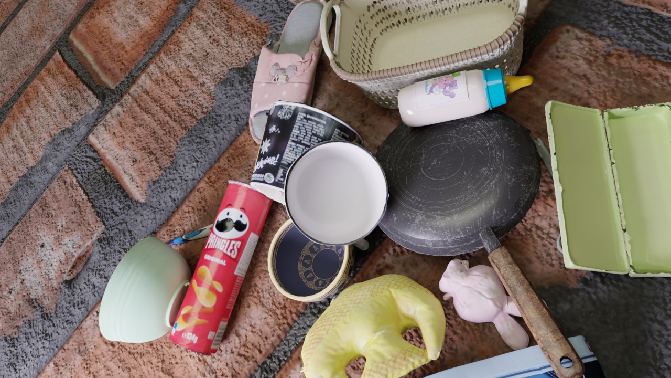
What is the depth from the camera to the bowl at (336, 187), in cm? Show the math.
Edge pixels: (335, 140), (335, 246)
Real size parallel to the image plane: about 12.0 cm
Size in pixels = 246 - 140 = 106 px
Focal length: about 480 px
Distance from the camera = focal length * real size / size in pixels = 480 * 12.0 / 106 = 54.3 cm
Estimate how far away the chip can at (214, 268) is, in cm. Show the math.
Edge pixels: (252, 189), (190, 350)
Real size parallel to the image plane: about 24.1 cm
Size in pixels = sqrt((252 - 190)^2 + (350 - 189)^2) = 173 px
Distance from the camera = focal length * real size / size in pixels = 480 * 24.1 / 173 = 66.9 cm
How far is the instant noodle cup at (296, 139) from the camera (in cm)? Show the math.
Edge pixels: (310, 106), (284, 203)
Real size parallel to the image plane: about 13.3 cm
Size in pixels = sqrt((310 - 284)^2 + (203 - 106)^2) = 100 px
Distance from the camera = focal length * real size / size in pixels = 480 * 13.3 / 100 = 63.8 cm
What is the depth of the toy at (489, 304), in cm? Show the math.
Edge pixels: (439, 281), (528, 336)
Real size parallel to the image plane: about 11.2 cm
Size in pixels = sqrt((528 - 439)^2 + (336 - 281)^2) = 105 px
Distance from the camera = focal length * real size / size in pixels = 480 * 11.2 / 105 = 51.2 cm
